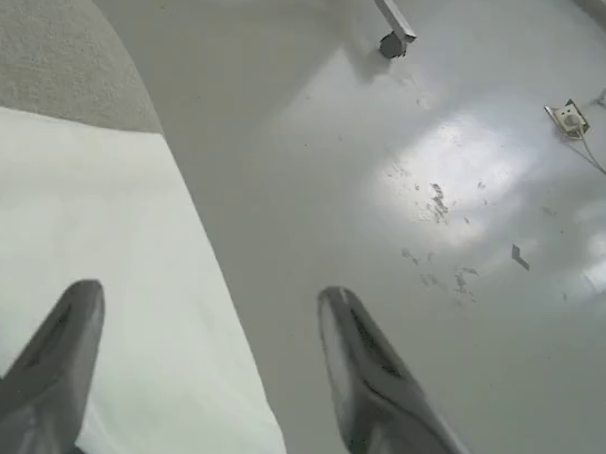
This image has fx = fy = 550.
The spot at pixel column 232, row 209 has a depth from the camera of 88.7 centimeters.
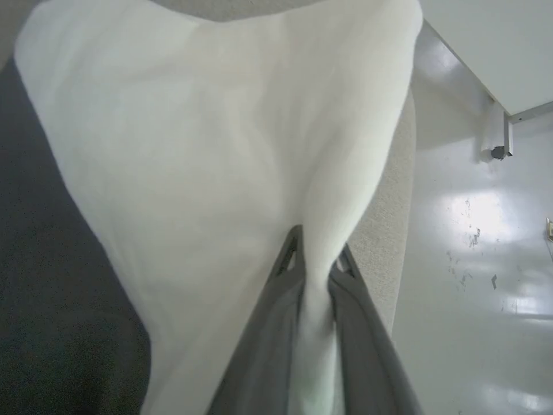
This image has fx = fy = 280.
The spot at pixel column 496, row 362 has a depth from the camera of 108.7 centimeters.
